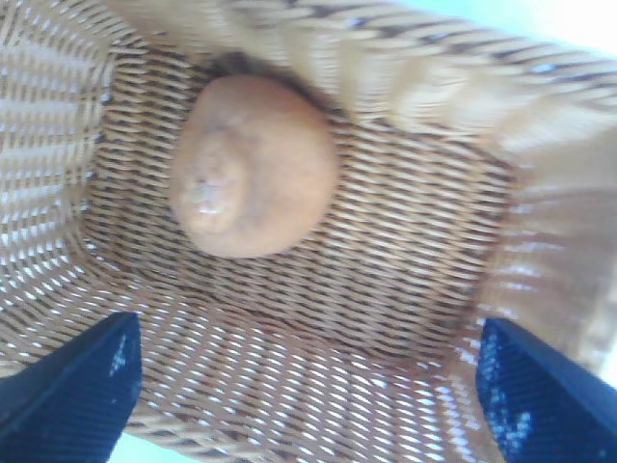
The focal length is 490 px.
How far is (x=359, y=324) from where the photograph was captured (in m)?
0.269

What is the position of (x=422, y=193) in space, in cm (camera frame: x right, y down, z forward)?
(5.7, -1.4, 25.2)

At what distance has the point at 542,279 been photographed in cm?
21.8

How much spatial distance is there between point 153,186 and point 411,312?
155 mm

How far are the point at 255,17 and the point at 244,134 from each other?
0.050 metres

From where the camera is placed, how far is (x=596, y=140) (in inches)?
7.03

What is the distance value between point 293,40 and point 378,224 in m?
0.109

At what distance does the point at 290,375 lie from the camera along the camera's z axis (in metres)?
0.254

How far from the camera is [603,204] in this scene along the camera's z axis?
187mm

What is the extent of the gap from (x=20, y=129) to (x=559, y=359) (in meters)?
0.237

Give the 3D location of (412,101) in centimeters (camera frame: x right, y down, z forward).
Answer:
(4.3, -5.1, 21.4)

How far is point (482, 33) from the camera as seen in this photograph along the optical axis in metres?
0.160

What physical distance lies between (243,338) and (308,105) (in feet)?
0.416

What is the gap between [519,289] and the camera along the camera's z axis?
0.233m

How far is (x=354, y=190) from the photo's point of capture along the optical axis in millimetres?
256

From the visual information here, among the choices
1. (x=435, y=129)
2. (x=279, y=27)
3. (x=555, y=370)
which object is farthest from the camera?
(x=435, y=129)

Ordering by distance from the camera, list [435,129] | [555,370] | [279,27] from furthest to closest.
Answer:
1. [435,129]
2. [279,27]
3. [555,370]

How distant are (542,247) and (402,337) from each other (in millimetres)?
86

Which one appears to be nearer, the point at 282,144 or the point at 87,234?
the point at 282,144

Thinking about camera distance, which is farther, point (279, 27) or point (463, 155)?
point (463, 155)

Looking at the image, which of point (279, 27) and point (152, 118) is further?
point (152, 118)

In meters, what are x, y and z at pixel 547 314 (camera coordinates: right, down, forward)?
(0.097, 0.039, 0.206)

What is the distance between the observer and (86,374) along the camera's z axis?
0.305ft
